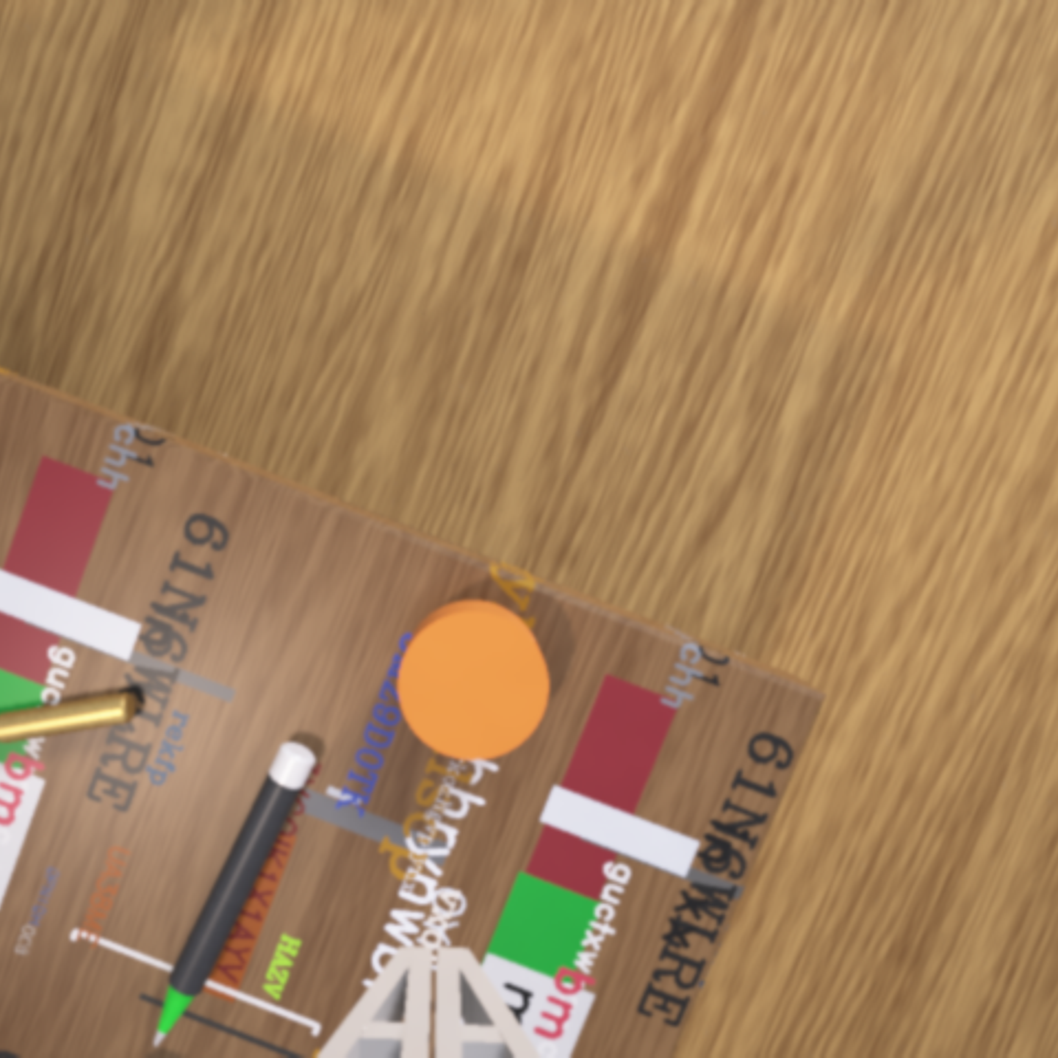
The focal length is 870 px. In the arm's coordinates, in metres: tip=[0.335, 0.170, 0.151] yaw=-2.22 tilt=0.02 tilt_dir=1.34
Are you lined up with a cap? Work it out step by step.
Cap: pixel (472, 679)
Where the gripper would land: (447, 729)
Gap right in the picture ~ 0.006 m
Gap up in the picture ~ 0.013 m
Picture right, in the arm's axes = (cos(yaw), sin(yaw)) = (cos(-2.22), sin(-2.22)) = (-0.605, -0.797)
Picture up, in the arm's axes = (-sin(yaw), cos(yaw)) = (0.797, -0.605)
Move = gap right * picture right + gap up * picture up = 0.006 * (-0.605, -0.797) + 0.013 * (0.797, -0.605) = (0.007, -0.013) m
New position = tip + move = (0.335, 0.170) + (0.007, -0.013) = (0.342, 0.157) m
Distance to move = sqrt(0.007**2 + (-0.013)**2) = 0.015 m
Lined up (within 0.02 m)? 0.015 < 0.02, so yes
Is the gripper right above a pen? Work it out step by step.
Pen: pixel (234, 880)
Where the gripper would land: (447, 729)
Gap right in the picture ~ -0.060 m
Gap up in the picture ~ -0.050 m
Picture right, in the arm's axes = (cos(yaw), sin(yaw)) = (cos(-2.22), sin(-2.22)) = (-0.605, -0.797)
Picture up, in the arm's axes = (-sin(yaw), cos(yaw)) = (0.797, -0.605)
Move = gap right * picture right + gap up * picture up = -0.060 * (-0.605, -0.797) + (-0.050) * (0.797, -0.605) = (-0.004, 0.078) m
New position = tip + move = (0.335, 0.170) + (-0.004, 0.078) = (0.331, 0.248) m
Distance to move = sqrt((-0.004)**2 + 0.078**2) = 0.078 m
Lined up (within 0.02 m)? 0.078 >= 0.02, so no
